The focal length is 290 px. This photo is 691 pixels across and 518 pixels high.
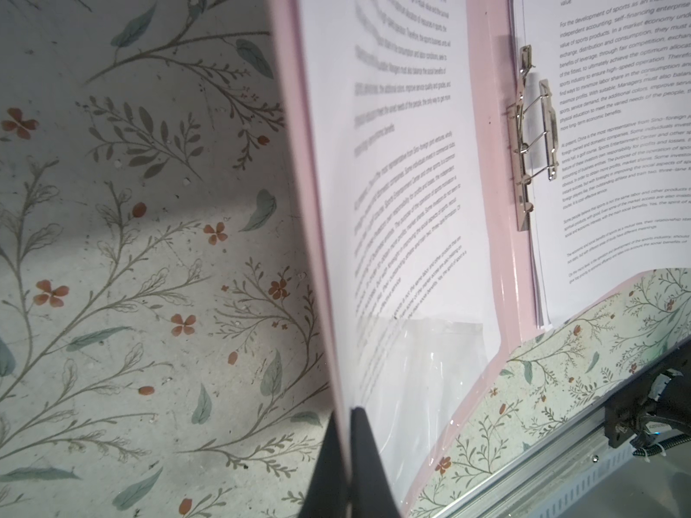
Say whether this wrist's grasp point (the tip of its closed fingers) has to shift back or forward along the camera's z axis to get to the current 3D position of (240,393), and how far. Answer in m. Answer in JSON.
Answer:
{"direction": "forward", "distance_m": 0.100}

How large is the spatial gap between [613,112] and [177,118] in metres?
0.323

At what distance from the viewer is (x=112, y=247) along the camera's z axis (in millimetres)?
154

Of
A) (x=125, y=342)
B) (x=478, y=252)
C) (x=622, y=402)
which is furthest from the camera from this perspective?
(x=622, y=402)

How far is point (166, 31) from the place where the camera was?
146mm

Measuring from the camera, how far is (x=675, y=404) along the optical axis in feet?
1.207

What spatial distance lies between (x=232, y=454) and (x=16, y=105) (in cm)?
21.5

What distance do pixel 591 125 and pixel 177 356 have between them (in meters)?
0.346

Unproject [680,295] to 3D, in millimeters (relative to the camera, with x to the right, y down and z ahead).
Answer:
(448, 45, 386)

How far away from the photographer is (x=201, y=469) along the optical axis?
19.3 cm

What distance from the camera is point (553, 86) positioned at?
8.51 inches

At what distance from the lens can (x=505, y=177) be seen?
0.219 m

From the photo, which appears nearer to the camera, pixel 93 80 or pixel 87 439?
pixel 93 80

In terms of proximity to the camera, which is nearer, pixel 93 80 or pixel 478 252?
pixel 93 80

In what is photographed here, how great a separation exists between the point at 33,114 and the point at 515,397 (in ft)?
1.345

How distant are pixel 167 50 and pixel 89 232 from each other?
0.096 metres

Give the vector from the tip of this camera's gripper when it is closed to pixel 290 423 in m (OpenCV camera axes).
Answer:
(-0.040, 0.061, 0.117)

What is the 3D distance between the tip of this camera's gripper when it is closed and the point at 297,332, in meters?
0.111

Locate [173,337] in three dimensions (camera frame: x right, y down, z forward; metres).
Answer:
(-0.102, 0.044, 0.173)

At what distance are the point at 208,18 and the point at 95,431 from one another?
0.222 m

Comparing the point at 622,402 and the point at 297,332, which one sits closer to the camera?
the point at 297,332

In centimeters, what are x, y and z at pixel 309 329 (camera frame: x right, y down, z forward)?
(-2.5, 4.6, 20.3)

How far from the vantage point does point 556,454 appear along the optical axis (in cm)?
34.9

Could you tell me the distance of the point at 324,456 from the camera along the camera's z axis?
2.87 inches

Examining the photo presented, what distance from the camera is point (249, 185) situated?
173 millimetres

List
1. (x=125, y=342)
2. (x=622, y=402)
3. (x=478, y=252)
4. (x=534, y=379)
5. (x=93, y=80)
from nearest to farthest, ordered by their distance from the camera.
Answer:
(x=93, y=80), (x=125, y=342), (x=478, y=252), (x=534, y=379), (x=622, y=402)

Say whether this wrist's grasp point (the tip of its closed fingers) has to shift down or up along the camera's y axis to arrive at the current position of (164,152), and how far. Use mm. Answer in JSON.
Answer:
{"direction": "up", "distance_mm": 104}
